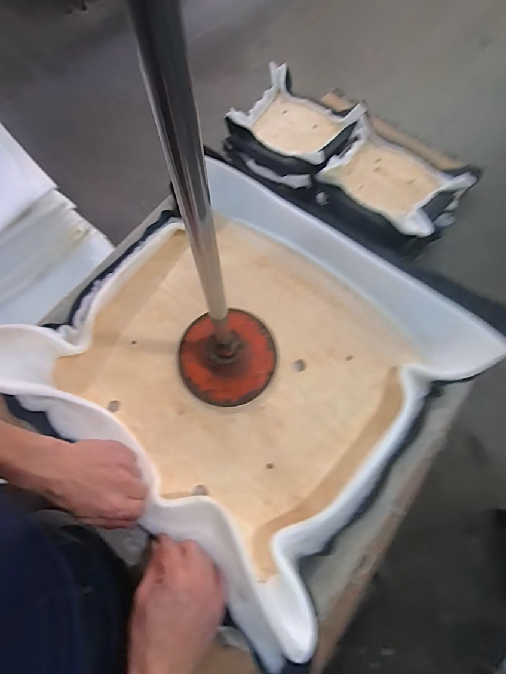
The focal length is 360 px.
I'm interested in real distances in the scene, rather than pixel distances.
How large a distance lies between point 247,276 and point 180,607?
0.42 m

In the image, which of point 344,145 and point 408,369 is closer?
point 408,369

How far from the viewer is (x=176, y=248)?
61.5 cm

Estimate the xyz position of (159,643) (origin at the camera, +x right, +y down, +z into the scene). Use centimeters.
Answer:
(-8.7, 27.5, 35.1)

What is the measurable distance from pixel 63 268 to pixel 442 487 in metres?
1.87

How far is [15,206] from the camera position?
124.4 centimetres

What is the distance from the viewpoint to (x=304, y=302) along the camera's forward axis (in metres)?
0.57

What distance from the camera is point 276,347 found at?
0.54m

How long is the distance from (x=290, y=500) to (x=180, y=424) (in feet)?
0.57

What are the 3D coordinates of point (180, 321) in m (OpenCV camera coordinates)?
(-0.114, -0.026, 0.557)

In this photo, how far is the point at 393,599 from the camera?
1541 mm

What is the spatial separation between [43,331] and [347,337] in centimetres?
44.6

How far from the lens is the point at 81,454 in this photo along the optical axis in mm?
415

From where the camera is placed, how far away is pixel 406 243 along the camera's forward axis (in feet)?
4.90

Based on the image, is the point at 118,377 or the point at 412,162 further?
the point at 412,162

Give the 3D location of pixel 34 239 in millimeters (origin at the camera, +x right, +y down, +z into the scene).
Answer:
(-856, -383, 1317)

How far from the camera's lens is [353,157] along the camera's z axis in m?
1.51

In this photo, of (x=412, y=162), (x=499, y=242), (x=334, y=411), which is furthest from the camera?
(x=499, y=242)

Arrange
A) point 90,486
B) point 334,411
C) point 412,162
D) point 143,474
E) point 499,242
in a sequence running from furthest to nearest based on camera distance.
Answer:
point 499,242
point 412,162
point 334,411
point 143,474
point 90,486

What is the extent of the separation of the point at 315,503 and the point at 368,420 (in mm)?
131

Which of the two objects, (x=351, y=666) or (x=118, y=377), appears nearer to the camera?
(x=118, y=377)

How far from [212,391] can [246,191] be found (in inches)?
13.27

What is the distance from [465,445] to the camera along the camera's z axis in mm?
1646
